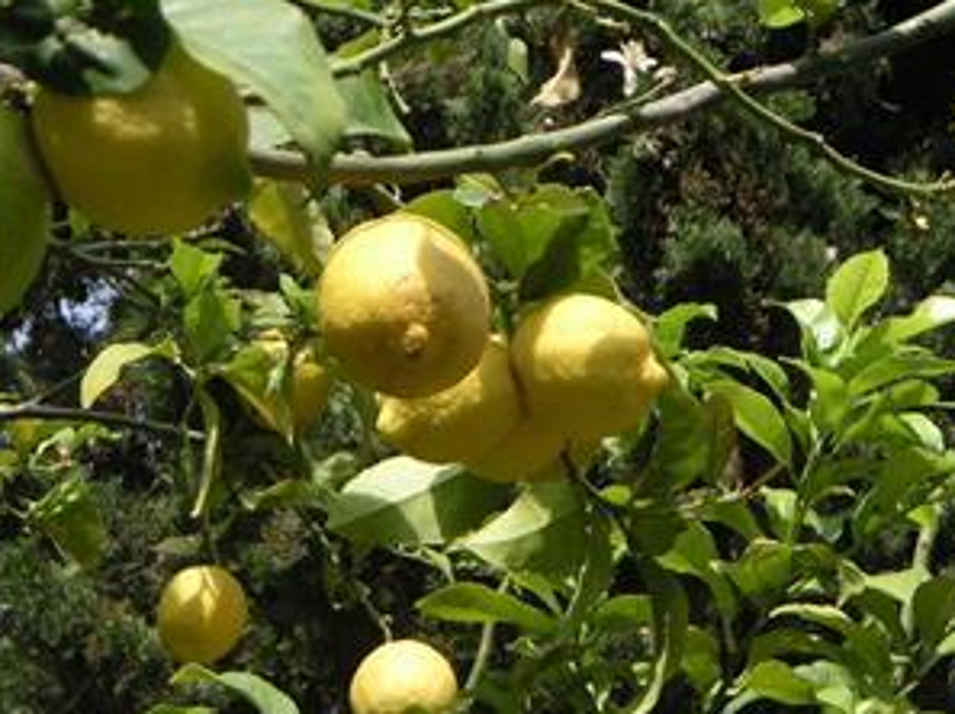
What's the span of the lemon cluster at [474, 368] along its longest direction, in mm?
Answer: approx. 147 millimetres
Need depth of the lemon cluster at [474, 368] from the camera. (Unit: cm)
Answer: approx. 128.8 centimetres
